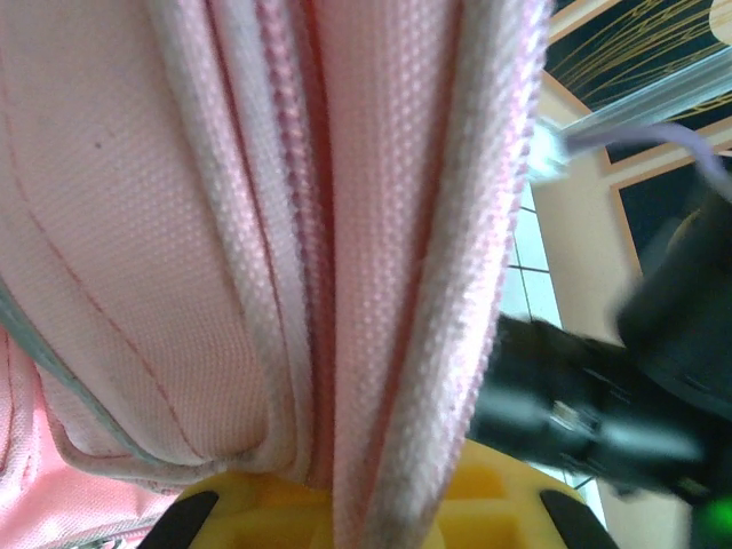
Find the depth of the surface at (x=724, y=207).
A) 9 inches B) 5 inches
B
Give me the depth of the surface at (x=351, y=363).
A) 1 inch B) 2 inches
B
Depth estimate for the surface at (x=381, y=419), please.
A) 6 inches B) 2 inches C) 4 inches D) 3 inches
B
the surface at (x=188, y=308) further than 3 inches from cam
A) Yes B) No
B
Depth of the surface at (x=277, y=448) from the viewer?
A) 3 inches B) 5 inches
A
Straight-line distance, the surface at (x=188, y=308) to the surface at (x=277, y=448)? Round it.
1 inch
